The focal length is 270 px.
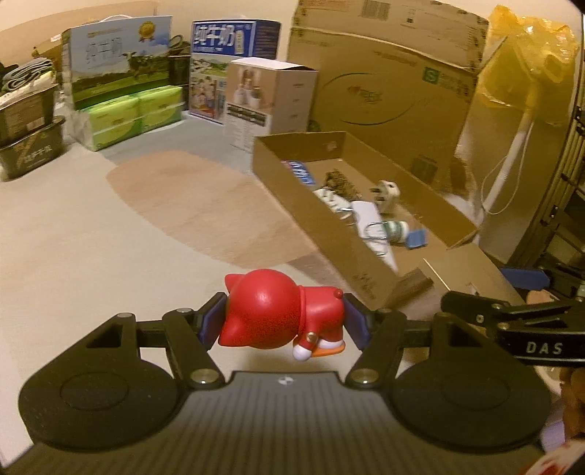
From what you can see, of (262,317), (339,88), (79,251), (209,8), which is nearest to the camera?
(262,317)

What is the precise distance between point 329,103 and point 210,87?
12.18 inches

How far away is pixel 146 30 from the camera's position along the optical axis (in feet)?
1.50

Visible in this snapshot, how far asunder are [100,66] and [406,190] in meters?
0.69

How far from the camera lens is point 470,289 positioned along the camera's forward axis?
165 millimetres

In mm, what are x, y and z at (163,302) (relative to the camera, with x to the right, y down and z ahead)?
(-124, 73, 253)

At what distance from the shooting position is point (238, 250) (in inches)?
12.84

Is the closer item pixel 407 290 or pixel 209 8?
pixel 407 290

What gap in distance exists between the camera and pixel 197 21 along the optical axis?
51.8 centimetres

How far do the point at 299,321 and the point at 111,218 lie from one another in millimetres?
332

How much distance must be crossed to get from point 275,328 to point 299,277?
18.6 cm

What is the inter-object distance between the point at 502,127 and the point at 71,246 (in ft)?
3.99

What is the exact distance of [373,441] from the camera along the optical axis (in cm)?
3.9

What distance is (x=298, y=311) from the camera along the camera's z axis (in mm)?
129

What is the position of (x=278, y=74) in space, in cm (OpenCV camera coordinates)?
(-1.0, -26.9, 41.3)

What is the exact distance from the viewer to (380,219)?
382 millimetres

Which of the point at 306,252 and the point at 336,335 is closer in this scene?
the point at 336,335

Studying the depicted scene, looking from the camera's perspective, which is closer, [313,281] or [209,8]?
[313,281]

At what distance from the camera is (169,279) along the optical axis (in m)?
0.28

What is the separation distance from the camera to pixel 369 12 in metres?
0.38

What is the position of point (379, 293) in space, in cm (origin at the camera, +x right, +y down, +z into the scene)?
(9.8, 6.5, 26.4)

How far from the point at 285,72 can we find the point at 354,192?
0.798 feet

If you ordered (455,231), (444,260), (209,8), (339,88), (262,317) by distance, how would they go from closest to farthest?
(262,317) < (444,260) < (455,231) < (339,88) < (209,8)
